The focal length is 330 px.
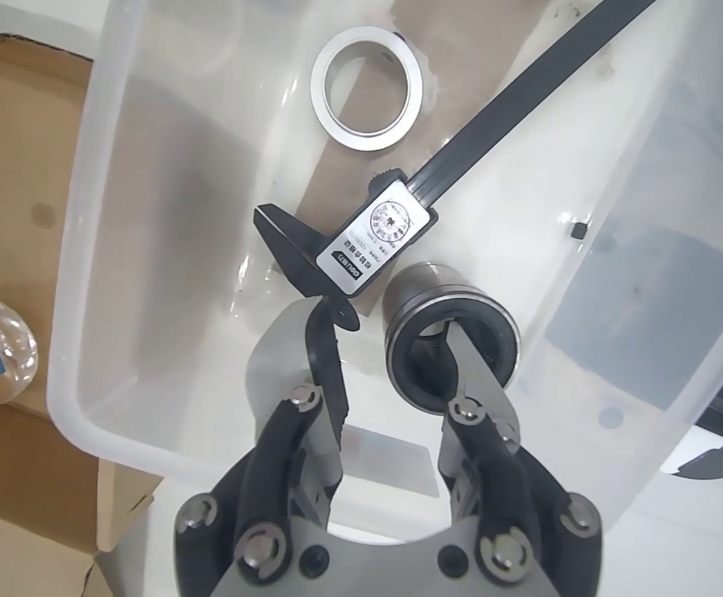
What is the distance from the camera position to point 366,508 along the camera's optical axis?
11.3 centimetres

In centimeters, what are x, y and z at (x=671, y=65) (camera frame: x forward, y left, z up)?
(15.4, -15.6, 12.0)

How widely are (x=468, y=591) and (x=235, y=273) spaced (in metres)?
0.17

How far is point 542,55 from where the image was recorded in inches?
5.92

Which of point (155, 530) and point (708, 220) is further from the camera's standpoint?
point (155, 530)

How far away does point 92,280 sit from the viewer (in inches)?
3.55

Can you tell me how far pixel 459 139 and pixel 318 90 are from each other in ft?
0.22

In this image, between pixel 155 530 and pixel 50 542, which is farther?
pixel 155 530

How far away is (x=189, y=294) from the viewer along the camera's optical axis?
0.16m

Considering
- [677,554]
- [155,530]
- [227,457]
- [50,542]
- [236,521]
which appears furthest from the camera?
[677,554]

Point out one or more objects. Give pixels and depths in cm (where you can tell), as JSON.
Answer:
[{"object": "metal collar ring", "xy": [325, 95]}, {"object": "clear plastic bin", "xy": [77, 223]}, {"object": "cylindrical bearing", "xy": [424, 285], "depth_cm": 13.0}]

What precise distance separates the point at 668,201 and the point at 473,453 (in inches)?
5.99

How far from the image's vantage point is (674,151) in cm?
14.6

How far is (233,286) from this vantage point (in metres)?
0.19

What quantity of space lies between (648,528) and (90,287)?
5.234 ft

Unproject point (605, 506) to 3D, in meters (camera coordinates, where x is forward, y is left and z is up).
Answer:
(0.112, -0.094, -0.080)

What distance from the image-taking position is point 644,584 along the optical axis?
1033 mm

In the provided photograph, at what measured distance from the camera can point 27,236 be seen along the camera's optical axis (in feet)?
0.60
